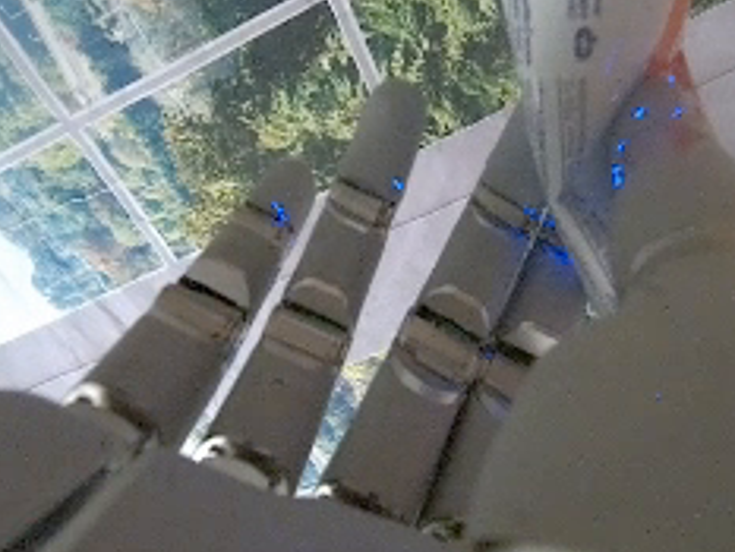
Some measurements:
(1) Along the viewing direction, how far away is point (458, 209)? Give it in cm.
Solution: 53.3 centimeters
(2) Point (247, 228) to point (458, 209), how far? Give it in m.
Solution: 0.409 meters
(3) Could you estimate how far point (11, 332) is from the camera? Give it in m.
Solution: 0.583 meters
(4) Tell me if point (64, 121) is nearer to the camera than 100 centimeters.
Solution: Yes
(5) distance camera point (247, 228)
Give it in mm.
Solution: 136 millimeters
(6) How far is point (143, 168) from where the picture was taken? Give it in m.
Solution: 0.510 meters
